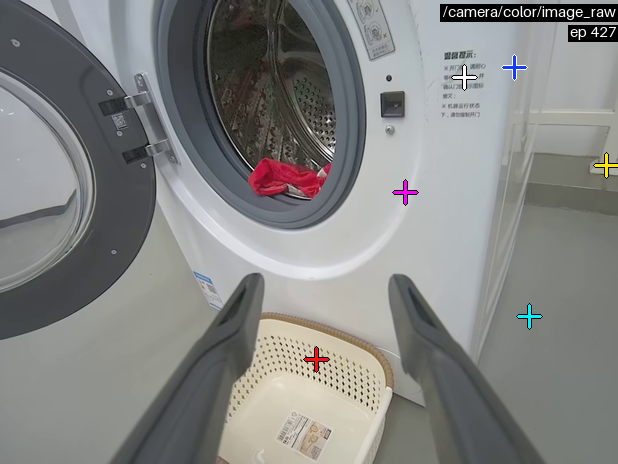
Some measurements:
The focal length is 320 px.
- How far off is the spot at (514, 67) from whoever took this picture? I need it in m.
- Judging by eye, the spot at (514, 67) is 0.210 metres from the camera.
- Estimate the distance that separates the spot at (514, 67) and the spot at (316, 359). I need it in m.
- The distance separating the spot at (514, 67) and the spot at (316, 359) is roughly 0.490 metres.
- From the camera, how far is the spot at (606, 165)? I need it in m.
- The spot at (606, 165) appears at a camera distance of 0.835 metres.
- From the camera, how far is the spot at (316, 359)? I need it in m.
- The camera depth at the spot at (316, 359) is 0.544 metres.
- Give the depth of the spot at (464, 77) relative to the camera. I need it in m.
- The z-distance from the camera to the spot at (464, 77) is 0.227 metres.
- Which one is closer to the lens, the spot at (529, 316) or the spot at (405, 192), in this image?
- Between the spot at (529, 316) and the spot at (405, 192), the one more in the foreground is the spot at (405, 192).
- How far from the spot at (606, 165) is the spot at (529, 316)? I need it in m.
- The 3D distance between the spot at (529, 316) and the spot at (606, 165) comes to 0.578 metres.
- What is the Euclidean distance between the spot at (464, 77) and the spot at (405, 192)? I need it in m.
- The spot at (464, 77) and the spot at (405, 192) sit about 0.117 metres from each other.
